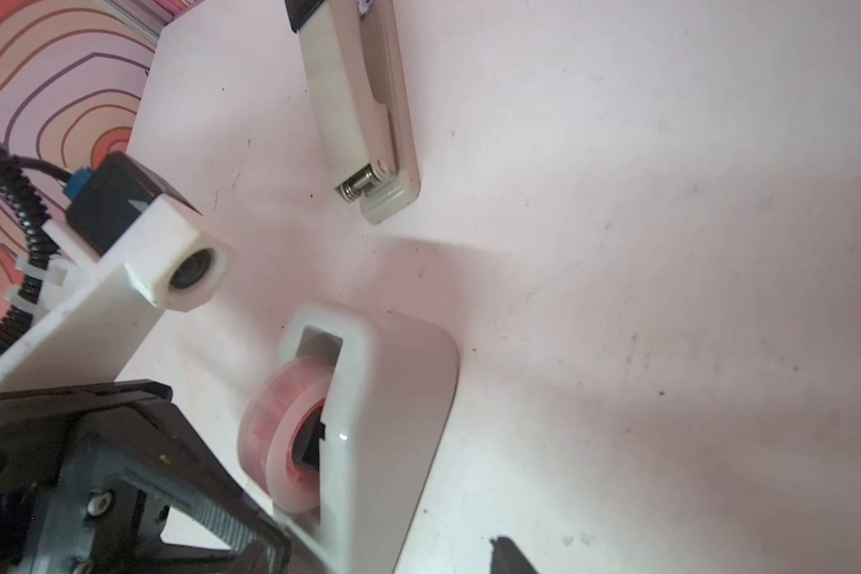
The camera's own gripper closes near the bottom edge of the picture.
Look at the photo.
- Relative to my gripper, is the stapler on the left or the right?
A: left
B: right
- A: left
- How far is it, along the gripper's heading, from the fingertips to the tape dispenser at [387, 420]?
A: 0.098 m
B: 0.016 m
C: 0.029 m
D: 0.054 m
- D: 0.054 m
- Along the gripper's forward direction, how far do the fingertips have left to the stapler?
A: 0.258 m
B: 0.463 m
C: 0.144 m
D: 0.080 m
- C: 0.144 m
